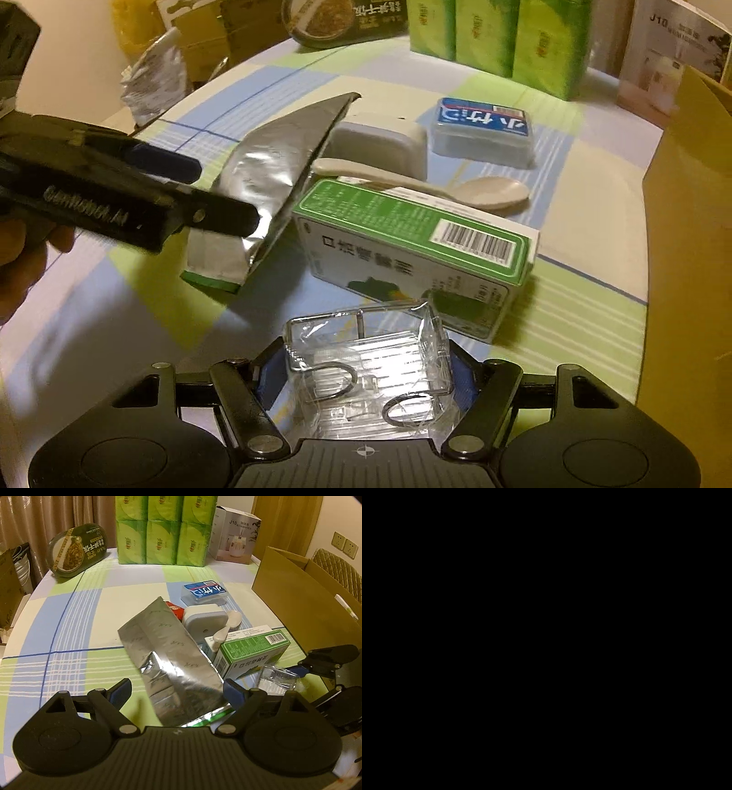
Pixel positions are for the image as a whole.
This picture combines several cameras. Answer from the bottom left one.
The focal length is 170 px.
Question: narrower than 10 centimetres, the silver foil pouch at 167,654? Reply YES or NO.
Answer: YES

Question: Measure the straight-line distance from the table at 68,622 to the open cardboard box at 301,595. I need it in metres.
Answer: 0.436 metres

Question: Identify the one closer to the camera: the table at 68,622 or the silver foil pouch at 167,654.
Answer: the silver foil pouch

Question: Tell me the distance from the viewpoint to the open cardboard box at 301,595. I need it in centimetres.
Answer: 25.4 centimetres

